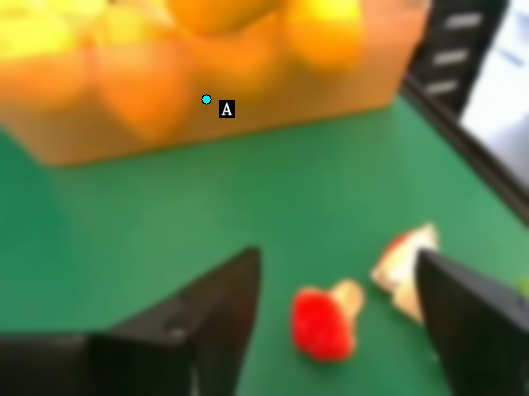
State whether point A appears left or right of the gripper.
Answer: left
